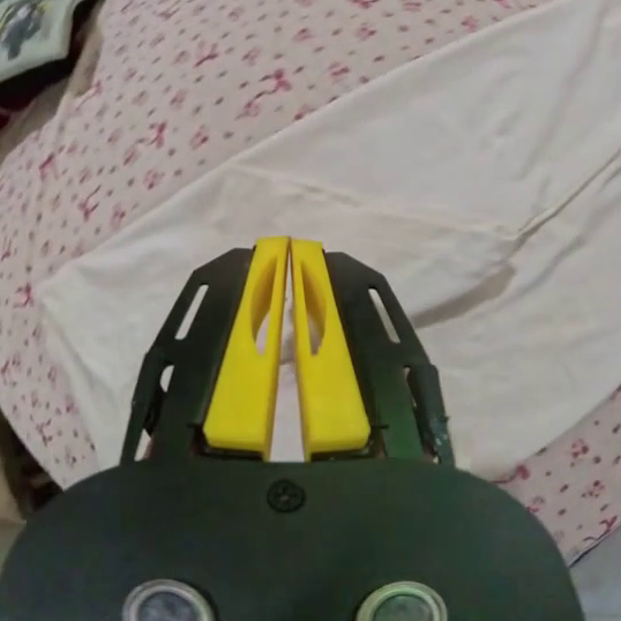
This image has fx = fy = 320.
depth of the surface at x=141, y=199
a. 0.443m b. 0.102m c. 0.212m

c.

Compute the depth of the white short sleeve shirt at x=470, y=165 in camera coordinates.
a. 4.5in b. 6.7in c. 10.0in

b.

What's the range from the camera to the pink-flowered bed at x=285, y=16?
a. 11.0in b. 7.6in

b.

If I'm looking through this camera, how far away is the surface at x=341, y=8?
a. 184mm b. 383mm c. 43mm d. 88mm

a.

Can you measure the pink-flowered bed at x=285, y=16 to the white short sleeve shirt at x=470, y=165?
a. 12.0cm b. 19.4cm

b.

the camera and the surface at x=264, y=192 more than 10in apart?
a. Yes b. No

b.

